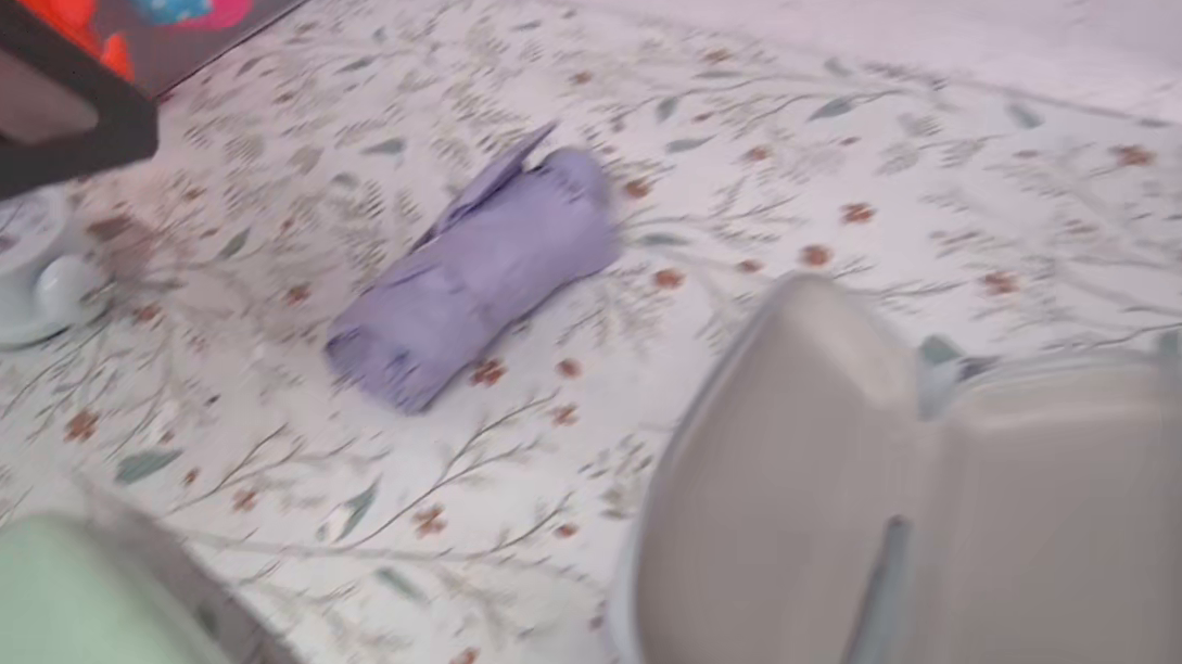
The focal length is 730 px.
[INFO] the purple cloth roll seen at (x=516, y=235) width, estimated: 61 mm
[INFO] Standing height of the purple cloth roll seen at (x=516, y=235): 47 mm
